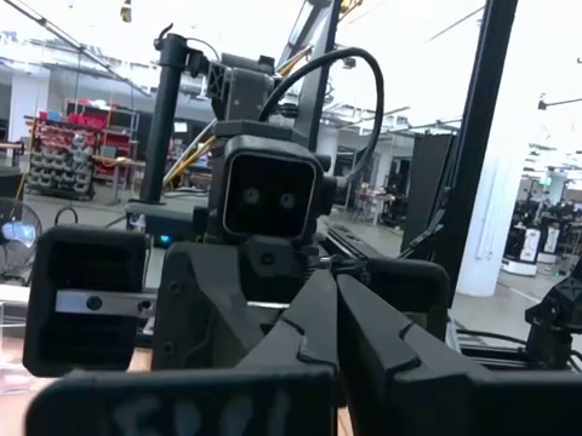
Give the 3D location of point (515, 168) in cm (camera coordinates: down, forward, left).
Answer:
(-47.5, 371.5, -217.8)

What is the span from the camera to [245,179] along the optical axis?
18.7 cm

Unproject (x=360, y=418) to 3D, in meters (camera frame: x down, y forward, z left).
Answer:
(0.039, 0.076, -0.014)

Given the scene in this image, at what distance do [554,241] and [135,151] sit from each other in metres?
5.18

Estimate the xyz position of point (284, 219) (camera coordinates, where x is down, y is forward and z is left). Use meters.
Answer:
(0.001, 0.194, 0.003)

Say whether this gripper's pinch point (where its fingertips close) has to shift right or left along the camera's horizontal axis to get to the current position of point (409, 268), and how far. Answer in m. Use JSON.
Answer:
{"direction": "right", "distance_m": 0.046}

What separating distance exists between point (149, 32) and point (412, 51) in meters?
3.02

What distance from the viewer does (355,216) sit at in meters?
4.57

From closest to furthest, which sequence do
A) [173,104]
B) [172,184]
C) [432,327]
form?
[432,327] < [173,104] < [172,184]

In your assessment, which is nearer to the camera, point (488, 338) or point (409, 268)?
point (409, 268)

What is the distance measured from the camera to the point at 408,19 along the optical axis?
419.8cm

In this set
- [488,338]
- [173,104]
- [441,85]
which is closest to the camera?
[488,338]

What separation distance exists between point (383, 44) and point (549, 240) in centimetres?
309.8

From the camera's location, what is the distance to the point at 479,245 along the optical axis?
12.422 ft

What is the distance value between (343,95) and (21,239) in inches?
131.71

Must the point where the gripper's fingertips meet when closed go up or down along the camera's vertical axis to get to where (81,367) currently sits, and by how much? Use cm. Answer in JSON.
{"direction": "down", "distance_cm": 4.2}

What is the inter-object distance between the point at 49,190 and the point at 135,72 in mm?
1688

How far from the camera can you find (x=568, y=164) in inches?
178.81

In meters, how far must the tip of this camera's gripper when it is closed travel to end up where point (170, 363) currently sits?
0.08

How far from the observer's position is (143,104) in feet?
15.55

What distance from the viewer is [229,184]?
186mm

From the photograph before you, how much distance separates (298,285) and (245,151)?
6.7 cm

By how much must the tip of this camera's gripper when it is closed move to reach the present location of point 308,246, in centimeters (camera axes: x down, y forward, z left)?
(-0.6, 8.6, 0.5)

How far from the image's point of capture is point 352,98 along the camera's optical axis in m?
4.40

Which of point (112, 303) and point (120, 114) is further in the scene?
point (120, 114)

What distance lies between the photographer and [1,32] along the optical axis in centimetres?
437.9

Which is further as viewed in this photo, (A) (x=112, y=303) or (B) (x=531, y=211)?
(B) (x=531, y=211)
